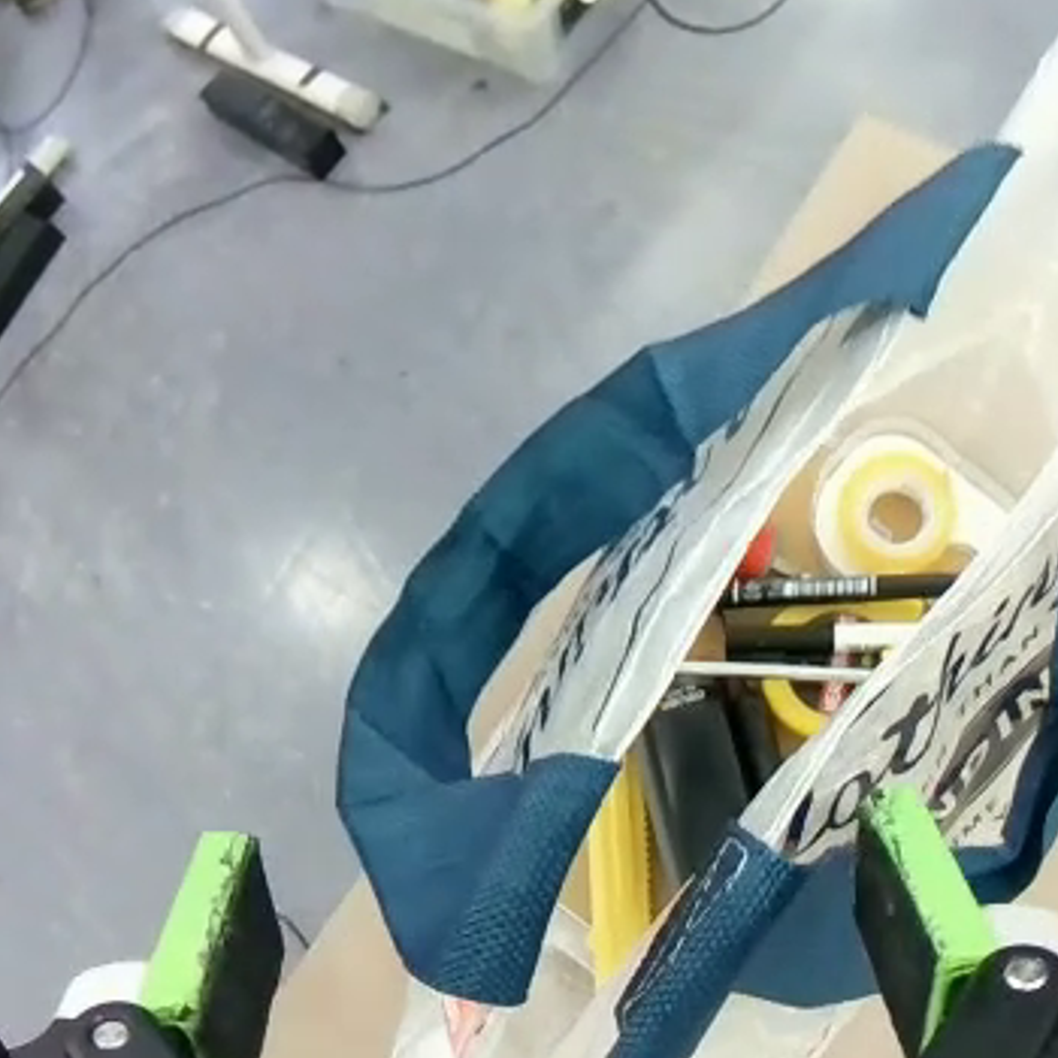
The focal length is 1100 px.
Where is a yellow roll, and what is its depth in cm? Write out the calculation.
Position in the image: (884, 503)
Edge pixels: (814, 504), (953, 504)
Size in pixels = 953 - 814 = 139 px
Physical size ≈ 5.3 cm
Depth = focal length × physical size / size in pixels = 1100 × 5.3 / 139 = 41.9 cm
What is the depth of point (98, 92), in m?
1.698
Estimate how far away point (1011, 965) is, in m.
0.091
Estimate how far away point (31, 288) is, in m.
1.580
